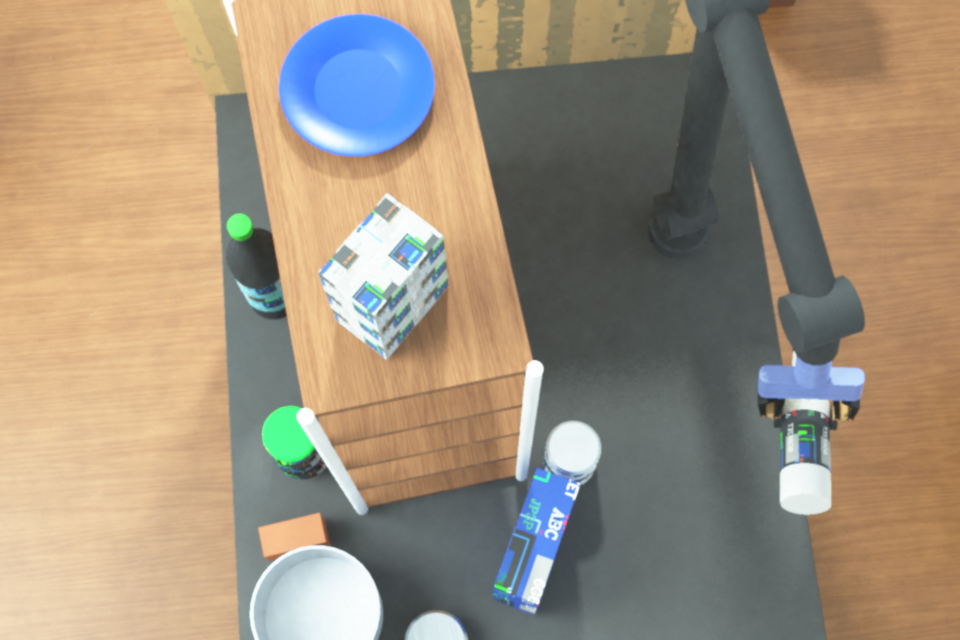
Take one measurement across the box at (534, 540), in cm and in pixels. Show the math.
True size ≈ 5.9 cm
Endpoints: (513, 533), (557, 549)
Apparent size = √((557 − 513)² + (549 − 533)²) = 47 px
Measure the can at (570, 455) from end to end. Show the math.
True size ≈ 7.7 cm
Endpoints: (562, 476), (583, 423)
Apparent size = √((583 − 562)² + (476 − 423)²) = 57 px
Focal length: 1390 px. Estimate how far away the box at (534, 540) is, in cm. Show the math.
Distance = focal length × true size ÷ apparent size = 1390 × 5.9 ÷ 47 = 174.5 cm
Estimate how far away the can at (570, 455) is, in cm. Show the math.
Distance = focal length × true size ÷ apparent size = 1390 × 7.7 ÷ 57 = 187.8 cm
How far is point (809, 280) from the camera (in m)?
1.516
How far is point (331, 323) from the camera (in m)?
1.389
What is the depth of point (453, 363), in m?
1.377
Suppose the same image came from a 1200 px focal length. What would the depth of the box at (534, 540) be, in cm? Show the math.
Distance = focal length × true size ÷ apparent size = 1200 × 5.9 ÷ 47 = 150.6 cm
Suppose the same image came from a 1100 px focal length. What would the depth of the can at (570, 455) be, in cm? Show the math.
Distance = focal length × true size ÷ apparent size = 1100 × 7.7 ÷ 57 = 148.6 cm
